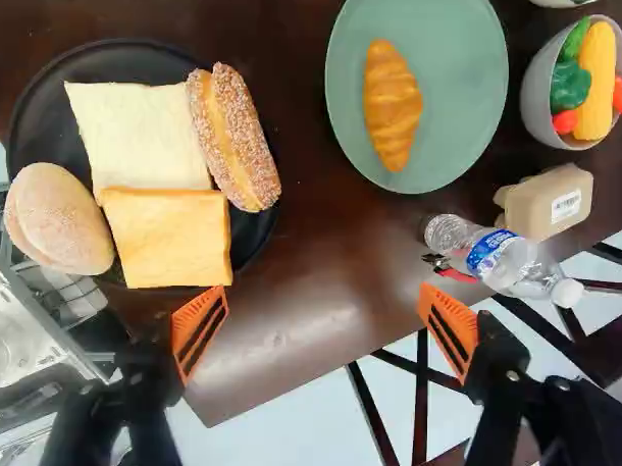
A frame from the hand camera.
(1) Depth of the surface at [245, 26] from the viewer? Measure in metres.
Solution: 0.259 m
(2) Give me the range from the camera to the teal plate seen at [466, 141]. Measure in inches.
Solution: 13.1 in
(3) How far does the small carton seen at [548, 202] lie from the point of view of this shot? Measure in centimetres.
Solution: 32.4 cm
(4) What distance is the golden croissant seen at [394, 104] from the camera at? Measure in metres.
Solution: 0.267 m
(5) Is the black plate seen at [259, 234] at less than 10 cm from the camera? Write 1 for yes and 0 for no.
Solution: 0
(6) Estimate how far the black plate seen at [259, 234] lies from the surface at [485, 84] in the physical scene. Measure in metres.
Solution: 0.357 m
